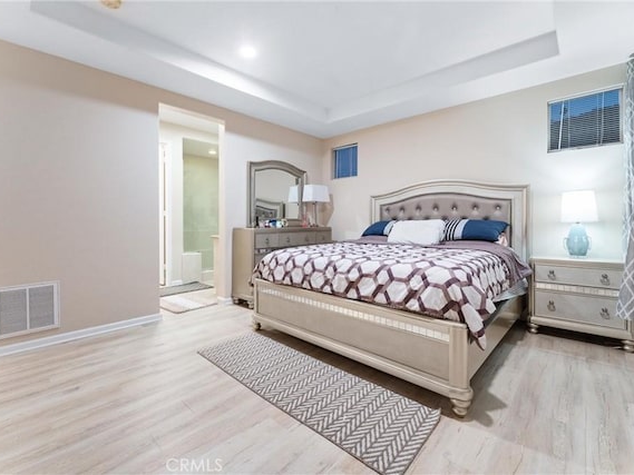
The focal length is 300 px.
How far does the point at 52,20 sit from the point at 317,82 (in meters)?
2.27

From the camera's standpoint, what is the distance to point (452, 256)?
2.13 meters

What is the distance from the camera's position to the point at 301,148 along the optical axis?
4522mm

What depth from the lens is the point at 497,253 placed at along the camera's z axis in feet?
8.00

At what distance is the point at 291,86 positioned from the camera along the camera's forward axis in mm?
3426

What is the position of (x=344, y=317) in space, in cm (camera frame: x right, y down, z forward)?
(18, 54, 205)

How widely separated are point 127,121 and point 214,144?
2286 millimetres

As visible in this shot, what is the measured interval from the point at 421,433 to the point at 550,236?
254cm

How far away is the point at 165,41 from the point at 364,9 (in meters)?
1.68

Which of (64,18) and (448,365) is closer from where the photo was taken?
(448,365)

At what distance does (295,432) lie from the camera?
4.74 feet

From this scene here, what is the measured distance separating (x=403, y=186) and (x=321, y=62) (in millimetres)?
1825

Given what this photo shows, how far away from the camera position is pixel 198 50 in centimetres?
268

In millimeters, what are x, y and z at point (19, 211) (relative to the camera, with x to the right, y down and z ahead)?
(-2278, -195, 2218)

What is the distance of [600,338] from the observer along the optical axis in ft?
8.65

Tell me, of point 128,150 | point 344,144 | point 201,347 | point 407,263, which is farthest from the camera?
point 344,144

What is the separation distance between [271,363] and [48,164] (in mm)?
2374

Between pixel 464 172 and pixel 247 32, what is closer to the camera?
pixel 247 32

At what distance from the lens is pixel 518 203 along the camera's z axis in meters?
3.13

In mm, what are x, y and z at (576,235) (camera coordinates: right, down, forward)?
(2242, -18, 2693)

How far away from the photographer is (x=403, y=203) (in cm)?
392

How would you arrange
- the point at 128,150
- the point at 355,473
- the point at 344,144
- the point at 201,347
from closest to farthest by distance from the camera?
the point at 355,473 < the point at 201,347 < the point at 128,150 < the point at 344,144

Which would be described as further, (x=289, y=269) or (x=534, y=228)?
(x=534, y=228)
